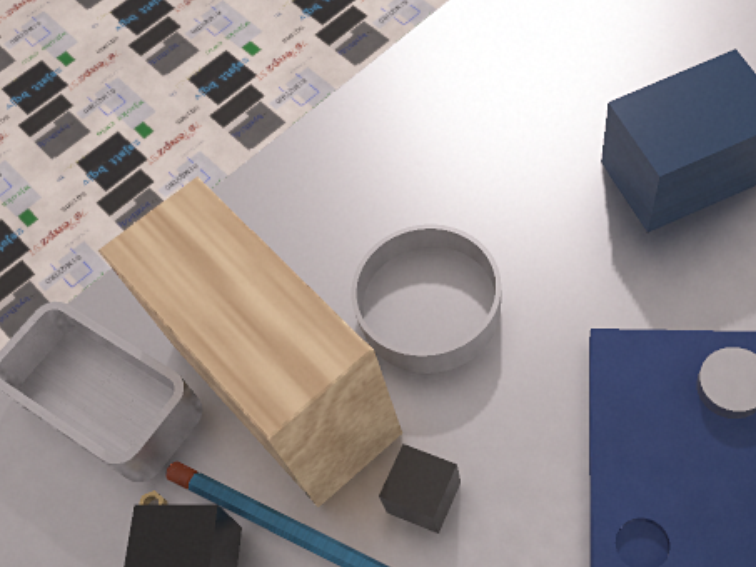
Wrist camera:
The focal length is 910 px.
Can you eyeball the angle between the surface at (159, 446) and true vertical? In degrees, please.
0
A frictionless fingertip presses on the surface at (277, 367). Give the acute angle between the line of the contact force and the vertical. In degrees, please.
0
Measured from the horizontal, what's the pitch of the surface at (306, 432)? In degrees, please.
90
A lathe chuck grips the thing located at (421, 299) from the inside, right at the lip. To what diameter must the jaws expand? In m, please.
0.06
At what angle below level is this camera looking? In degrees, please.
59
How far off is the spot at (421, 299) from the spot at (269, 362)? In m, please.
0.11
